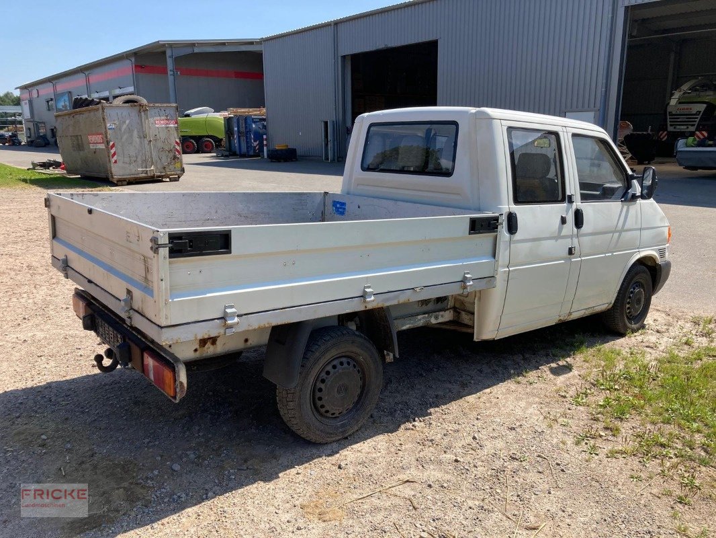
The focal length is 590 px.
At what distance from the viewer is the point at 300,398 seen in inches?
136

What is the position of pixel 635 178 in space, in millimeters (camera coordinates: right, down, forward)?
(2513, -818, 5336)

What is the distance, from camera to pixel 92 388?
4.40 metres

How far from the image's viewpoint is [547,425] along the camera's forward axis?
13.1 ft

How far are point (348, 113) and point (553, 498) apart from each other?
25571 mm

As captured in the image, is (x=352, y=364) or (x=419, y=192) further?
(x=419, y=192)

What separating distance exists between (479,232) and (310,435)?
1.71 metres

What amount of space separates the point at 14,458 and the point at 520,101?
65.5ft

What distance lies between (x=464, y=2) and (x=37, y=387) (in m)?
20.8

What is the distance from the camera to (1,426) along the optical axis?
3.82 metres

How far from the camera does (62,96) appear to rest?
5378 centimetres

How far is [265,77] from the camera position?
105 ft

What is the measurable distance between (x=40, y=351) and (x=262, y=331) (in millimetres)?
2726

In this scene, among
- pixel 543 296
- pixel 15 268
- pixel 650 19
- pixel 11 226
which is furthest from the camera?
pixel 650 19

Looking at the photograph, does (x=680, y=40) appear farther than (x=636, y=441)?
Yes

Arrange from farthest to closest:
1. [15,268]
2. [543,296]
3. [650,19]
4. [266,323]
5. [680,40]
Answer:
[680,40] → [650,19] → [15,268] → [543,296] → [266,323]

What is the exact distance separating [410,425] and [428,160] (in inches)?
79.6

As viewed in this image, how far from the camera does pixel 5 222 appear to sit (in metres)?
11.0

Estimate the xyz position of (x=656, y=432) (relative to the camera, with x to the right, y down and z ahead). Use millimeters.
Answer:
(1968, 1074, 3887)

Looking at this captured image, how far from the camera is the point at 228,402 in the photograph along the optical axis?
4195 millimetres

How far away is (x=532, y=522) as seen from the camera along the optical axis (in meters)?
3.01

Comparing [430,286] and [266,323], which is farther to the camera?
[430,286]

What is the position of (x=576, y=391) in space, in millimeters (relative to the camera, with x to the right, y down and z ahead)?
(1660, 931, 4477)
